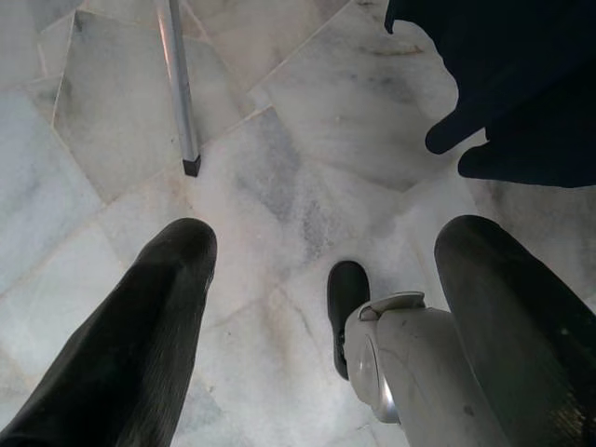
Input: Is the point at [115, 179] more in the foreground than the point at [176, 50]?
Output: no
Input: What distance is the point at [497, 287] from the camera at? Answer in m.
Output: 0.075
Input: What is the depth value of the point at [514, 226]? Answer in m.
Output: 0.625
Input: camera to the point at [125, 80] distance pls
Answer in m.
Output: 0.627
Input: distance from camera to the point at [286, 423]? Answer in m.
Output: 0.623
